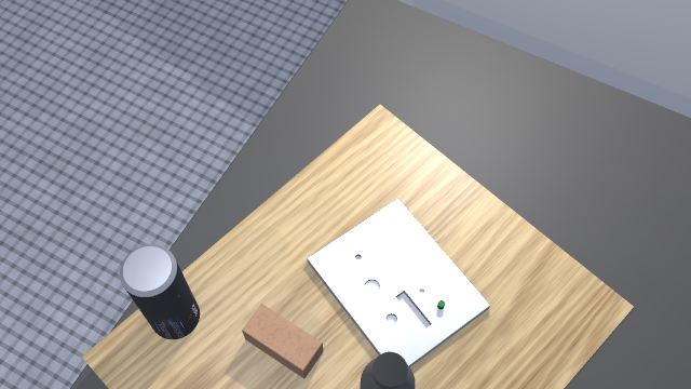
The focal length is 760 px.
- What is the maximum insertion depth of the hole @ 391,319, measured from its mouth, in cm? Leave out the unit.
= 0.5
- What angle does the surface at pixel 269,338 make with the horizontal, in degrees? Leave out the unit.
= 1
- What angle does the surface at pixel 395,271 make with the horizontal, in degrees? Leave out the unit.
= 0
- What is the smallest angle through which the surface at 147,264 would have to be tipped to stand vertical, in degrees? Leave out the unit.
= 90
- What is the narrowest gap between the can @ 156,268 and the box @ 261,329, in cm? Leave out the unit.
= 5.4
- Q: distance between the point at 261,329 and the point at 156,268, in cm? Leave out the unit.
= 13.7
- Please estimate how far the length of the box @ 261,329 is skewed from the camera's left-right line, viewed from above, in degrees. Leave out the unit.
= 33
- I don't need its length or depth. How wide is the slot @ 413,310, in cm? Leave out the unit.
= 1.2
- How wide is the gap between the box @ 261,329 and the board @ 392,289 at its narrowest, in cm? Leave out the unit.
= 4.5
